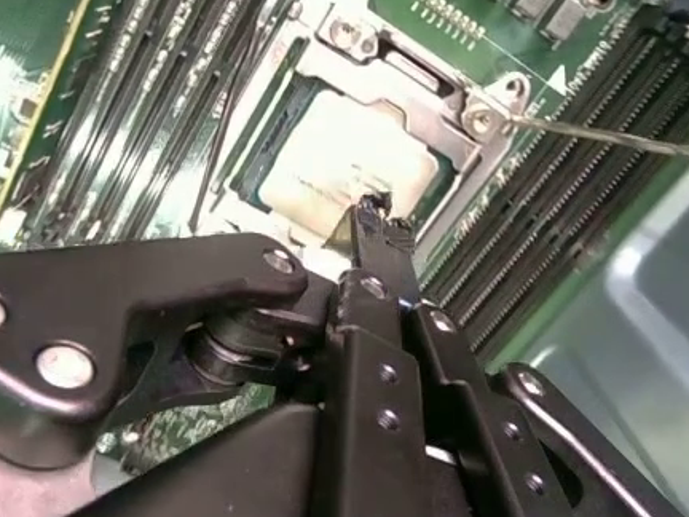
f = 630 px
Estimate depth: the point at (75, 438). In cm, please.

6.6

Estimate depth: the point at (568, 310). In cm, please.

21.8

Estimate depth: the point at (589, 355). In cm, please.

20.1

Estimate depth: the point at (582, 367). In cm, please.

20.1

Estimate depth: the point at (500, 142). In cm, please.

19.2

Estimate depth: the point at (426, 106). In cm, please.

17.9

